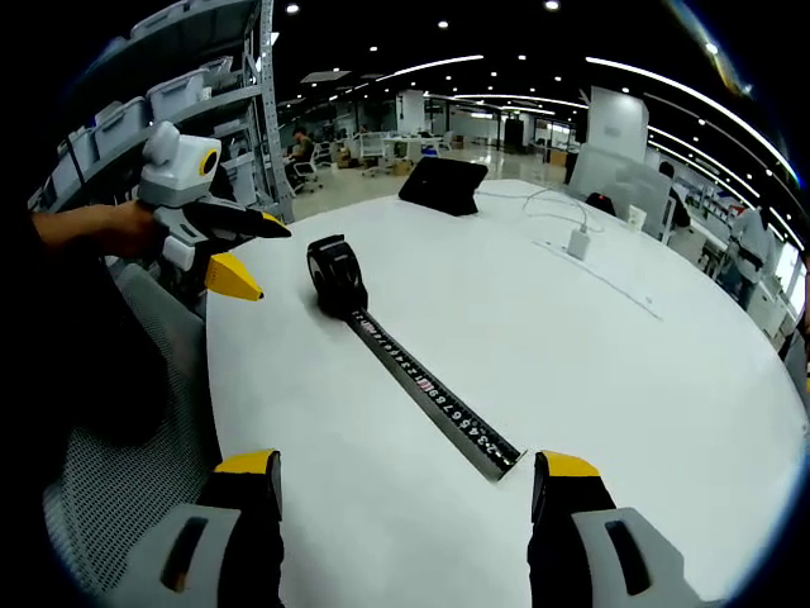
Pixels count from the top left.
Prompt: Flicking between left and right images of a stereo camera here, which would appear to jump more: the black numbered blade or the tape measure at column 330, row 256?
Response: the black numbered blade

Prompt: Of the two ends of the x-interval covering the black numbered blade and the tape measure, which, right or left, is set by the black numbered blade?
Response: right

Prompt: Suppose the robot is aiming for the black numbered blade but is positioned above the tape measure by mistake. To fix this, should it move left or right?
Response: right

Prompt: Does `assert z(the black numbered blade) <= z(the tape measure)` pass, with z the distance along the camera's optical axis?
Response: yes

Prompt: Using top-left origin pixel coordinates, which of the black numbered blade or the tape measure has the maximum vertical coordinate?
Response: the black numbered blade

